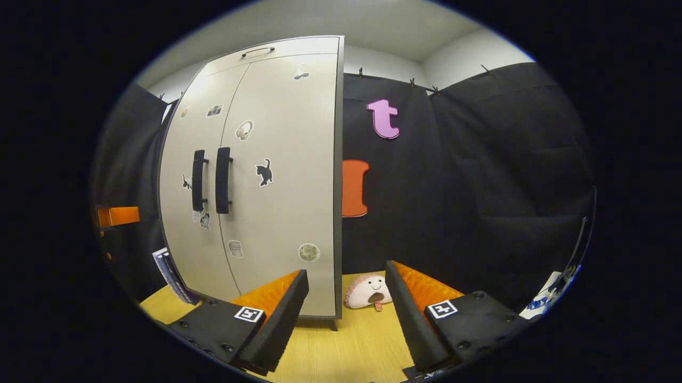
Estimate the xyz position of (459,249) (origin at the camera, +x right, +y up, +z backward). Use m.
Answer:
(0.724, -0.376, -0.809)

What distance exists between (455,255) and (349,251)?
676 mm

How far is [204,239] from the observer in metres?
0.298

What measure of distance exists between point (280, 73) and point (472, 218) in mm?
1118

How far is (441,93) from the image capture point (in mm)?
820

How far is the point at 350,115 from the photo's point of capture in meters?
0.835

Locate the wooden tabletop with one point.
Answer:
(351, 346)

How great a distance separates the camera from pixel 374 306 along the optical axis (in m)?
0.524

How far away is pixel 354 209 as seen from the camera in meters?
0.873

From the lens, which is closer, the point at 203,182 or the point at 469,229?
the point at 203,182

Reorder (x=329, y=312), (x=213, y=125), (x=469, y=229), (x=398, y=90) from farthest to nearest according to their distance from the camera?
(x=398, y=90) > (x=469, y=229) > (x=329, y=312) > (x=213, y=125)

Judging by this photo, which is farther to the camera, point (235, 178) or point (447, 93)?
point (447, 93)

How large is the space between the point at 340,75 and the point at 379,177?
0.645m

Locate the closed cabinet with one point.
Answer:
(266, 175)

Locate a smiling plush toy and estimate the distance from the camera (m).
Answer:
[367, 290], 0.511 m

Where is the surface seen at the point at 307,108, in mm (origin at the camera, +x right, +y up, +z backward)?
(-70, 206, -306)

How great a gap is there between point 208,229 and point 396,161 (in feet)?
2.967

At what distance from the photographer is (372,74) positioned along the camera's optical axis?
3.057 feet

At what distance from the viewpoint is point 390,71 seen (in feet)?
3.139

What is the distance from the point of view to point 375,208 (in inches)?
35.05
